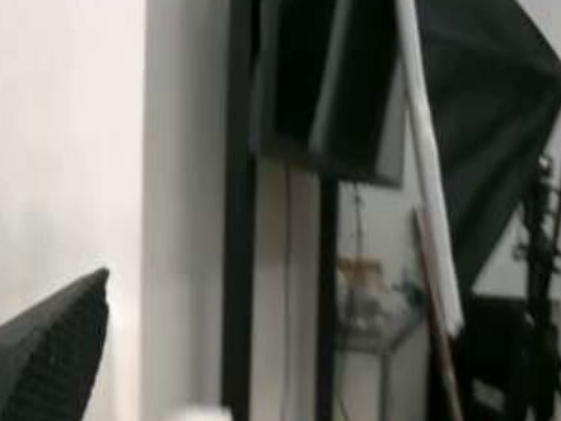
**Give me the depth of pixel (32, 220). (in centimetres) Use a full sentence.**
The estimated depth of pixel (32, 220) from the camera is 94.0 centimetres.

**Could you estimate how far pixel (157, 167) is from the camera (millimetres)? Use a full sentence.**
The distance between the lens and pixel (157, 167) is 904 millimetres.

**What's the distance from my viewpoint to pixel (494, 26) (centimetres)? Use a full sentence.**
The distance from the camera to pixel (494, 26) is 131.9 centimetres.

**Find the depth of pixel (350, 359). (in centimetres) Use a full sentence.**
The depth of pixel (350, 359) is 185.1 centimetres.

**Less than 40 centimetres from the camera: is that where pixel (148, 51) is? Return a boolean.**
False

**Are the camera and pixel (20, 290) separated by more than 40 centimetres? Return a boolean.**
True

